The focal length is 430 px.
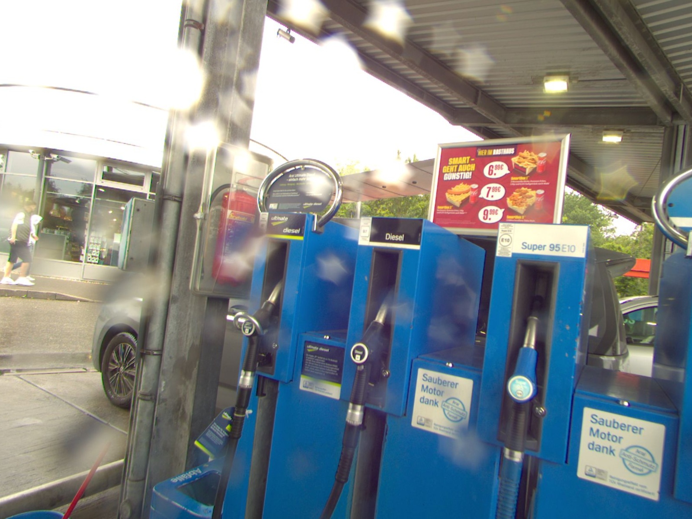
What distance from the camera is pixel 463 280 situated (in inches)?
57.1

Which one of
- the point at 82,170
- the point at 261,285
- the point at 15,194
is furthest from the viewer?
the point at 15,194

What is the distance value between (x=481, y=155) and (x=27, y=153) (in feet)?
55.0

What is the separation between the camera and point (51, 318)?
782cm

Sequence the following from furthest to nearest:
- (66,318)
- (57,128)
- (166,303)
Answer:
(57,128)
(66,318)
(166,303)

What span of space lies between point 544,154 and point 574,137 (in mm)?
91

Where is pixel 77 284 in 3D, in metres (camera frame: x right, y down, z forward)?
(-7.54, 0.68, 12.28)

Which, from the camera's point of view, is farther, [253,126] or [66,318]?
[66,318]

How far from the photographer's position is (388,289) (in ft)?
6.22

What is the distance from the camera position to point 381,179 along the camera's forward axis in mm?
13793

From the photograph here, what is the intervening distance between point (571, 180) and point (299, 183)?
2.81ft

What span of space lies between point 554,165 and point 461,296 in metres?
0.50

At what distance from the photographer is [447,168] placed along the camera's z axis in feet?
4.37

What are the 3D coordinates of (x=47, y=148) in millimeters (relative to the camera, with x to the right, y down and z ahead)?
(-8796, -3141, 13040)

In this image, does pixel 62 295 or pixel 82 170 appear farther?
pixel 82 170

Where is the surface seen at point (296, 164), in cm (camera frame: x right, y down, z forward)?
(-16, -29, 139)

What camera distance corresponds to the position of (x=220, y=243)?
1749mm

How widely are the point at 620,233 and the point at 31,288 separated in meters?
11.8

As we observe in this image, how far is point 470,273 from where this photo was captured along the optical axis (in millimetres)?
1500

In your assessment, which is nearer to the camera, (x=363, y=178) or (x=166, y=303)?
(x=166, y=303)

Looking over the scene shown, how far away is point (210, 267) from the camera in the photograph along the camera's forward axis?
5.93 ft

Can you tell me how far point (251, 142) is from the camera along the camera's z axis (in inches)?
78.7

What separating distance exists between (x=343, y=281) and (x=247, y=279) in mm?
577
